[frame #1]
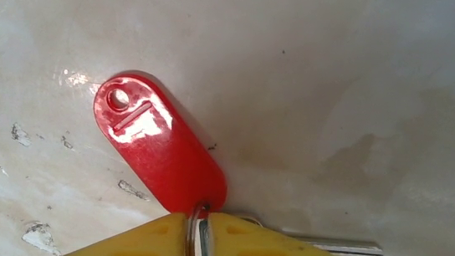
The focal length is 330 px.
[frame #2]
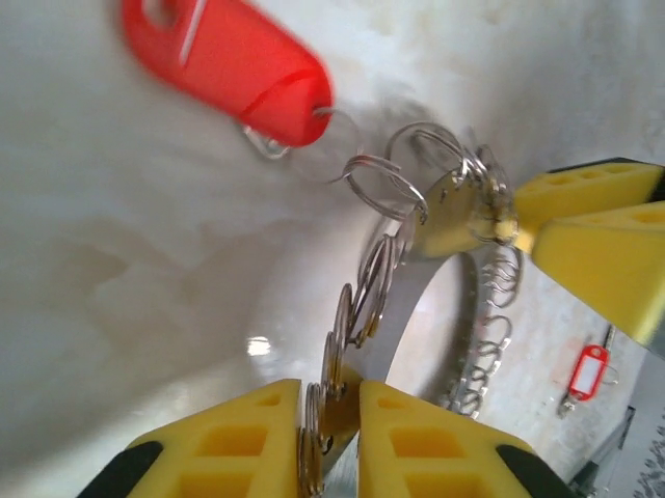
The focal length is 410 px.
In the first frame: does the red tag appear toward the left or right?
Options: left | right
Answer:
left
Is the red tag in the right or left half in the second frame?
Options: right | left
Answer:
right
